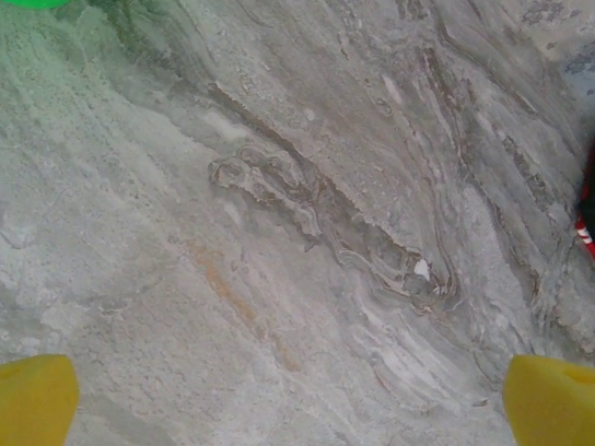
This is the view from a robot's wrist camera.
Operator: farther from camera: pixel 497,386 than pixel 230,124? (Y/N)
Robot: Y
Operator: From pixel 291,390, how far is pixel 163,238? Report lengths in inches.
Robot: 5.6 inches
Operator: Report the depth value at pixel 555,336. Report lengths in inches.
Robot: 20.6 inches
